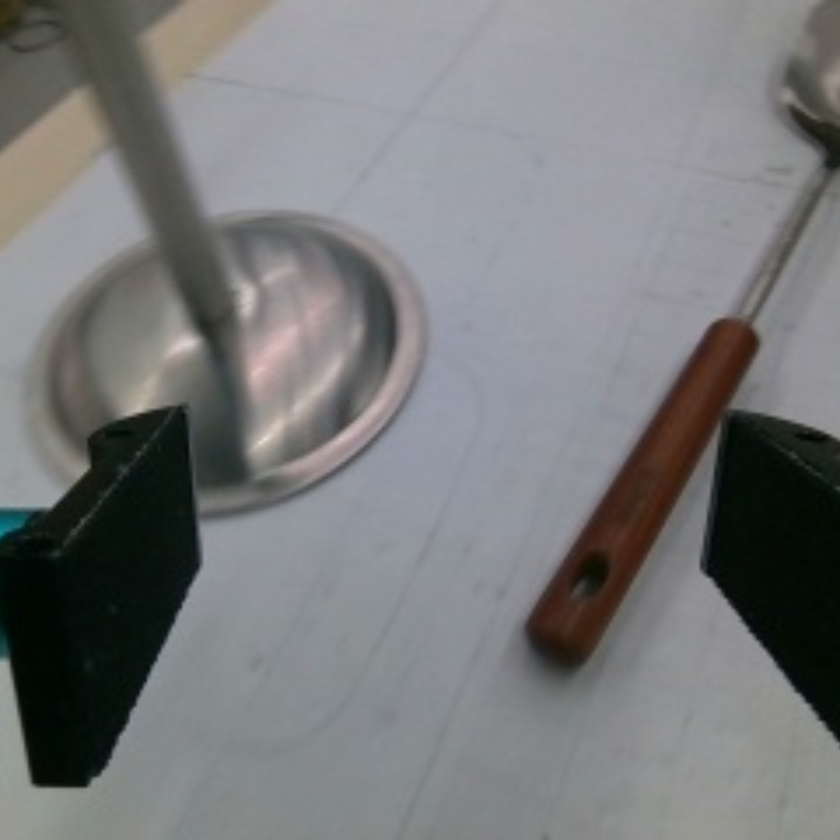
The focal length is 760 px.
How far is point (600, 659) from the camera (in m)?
0.202
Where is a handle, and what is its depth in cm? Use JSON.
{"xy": [586, 589], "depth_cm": 19.9}
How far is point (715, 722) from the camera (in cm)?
19.0
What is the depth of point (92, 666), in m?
0.073
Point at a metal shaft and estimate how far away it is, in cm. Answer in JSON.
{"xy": [190, 229], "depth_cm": 23.8}
